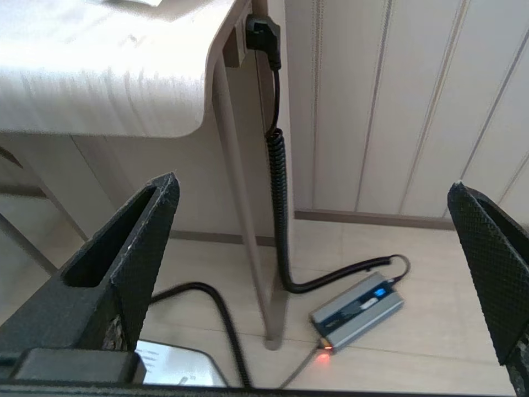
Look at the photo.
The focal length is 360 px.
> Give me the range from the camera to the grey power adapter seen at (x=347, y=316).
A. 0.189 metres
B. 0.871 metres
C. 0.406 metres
B. 0.871 metres
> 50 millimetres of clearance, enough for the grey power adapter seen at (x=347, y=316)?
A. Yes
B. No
B. No
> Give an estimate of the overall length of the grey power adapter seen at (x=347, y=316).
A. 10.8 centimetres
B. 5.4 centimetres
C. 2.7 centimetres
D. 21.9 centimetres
D. 21.9 centimetres
